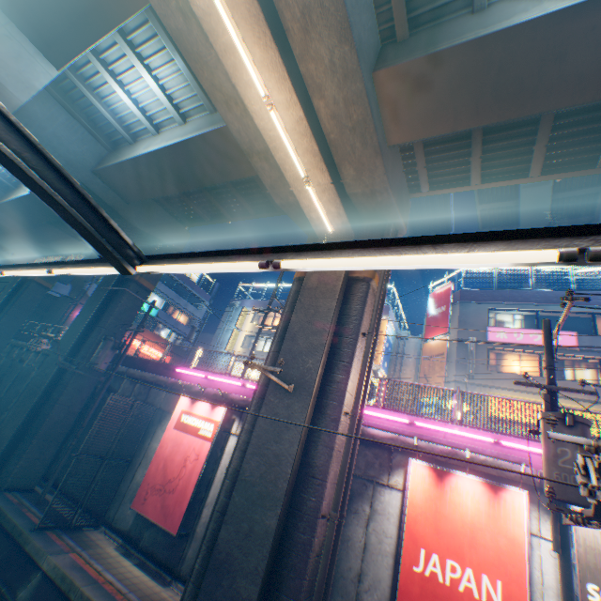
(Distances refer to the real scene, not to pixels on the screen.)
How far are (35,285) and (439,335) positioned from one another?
32.1 m

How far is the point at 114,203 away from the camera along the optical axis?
15656 mm

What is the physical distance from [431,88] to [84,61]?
12.9 meters

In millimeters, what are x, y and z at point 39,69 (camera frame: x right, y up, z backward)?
(-8672, 7672, -10000)

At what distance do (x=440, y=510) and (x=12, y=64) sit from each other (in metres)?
18.0

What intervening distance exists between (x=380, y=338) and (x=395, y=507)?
1804 centimetres

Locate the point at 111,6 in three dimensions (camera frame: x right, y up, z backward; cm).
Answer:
(-515, 801, -818)

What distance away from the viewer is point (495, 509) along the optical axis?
729 centimetres

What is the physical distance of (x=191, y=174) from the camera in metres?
13.0

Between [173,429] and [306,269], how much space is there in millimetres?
12396

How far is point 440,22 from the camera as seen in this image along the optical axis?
25.2 ft

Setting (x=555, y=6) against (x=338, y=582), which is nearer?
(x=555, y=6)

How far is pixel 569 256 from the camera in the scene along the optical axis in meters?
1.83

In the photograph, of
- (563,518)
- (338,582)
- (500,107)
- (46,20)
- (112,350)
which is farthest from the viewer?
(112,350)

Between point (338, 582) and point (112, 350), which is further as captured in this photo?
point (112, 350)

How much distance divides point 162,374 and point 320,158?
13461 mm

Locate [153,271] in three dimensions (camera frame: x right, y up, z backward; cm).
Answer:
(-204, 40, -418)

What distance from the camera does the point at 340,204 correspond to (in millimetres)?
10047

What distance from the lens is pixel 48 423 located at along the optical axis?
1408cm

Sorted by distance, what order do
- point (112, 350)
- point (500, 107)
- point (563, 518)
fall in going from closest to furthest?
point (563, 518) < point (500, 107) < point (112, 350)

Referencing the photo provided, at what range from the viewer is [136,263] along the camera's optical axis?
13.4 feet

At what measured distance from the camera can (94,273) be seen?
4988 mm

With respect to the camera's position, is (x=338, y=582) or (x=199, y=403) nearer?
(x=338, y=582)
